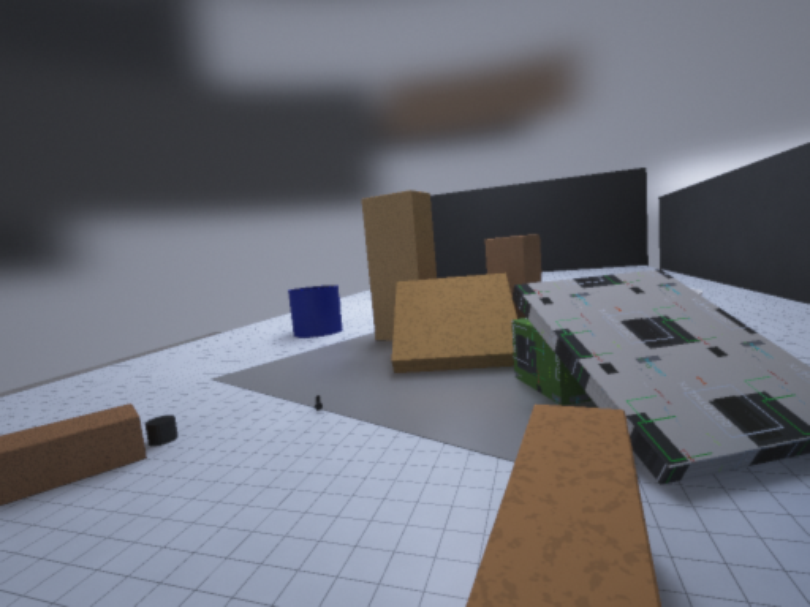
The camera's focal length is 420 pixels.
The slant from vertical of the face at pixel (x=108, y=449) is 0 degrees.
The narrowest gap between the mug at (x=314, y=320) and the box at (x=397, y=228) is 0.107 meters.
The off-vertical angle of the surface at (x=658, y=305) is 64 degrees.
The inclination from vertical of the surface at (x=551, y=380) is 0 degrees.
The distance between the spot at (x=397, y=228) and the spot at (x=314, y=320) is 0.220 meters.
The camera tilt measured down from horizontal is 7 degrees.
